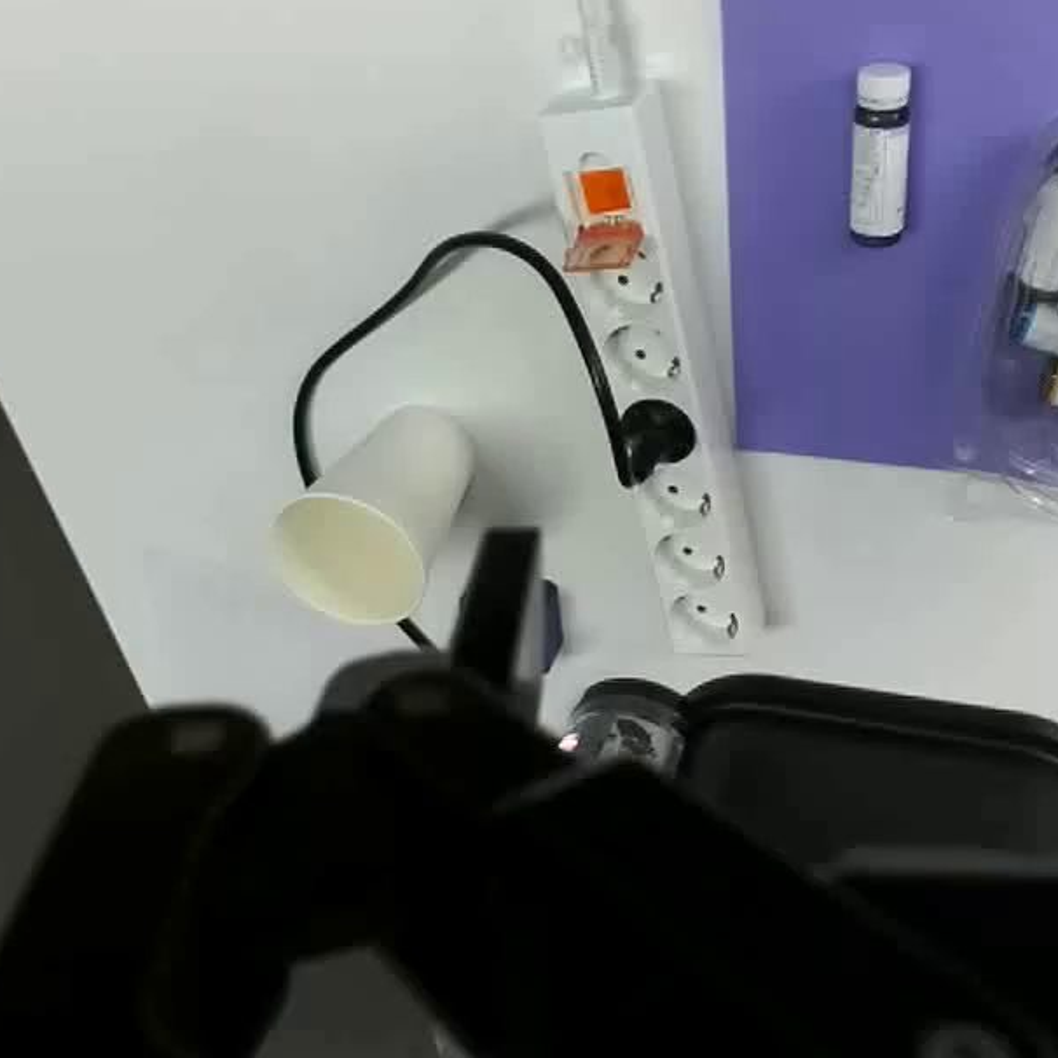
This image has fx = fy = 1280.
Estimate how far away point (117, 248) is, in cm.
73.4
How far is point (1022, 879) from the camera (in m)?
0.10
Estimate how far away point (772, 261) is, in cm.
63.2
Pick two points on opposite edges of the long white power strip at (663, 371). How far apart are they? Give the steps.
True size ~ 5.5 cm
Edges: (614, 383), (718, 359)
Apparent size = sqrt((718 - 614)**2 + (383 - 359)**2) = 107 px
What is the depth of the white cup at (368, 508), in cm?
72.6
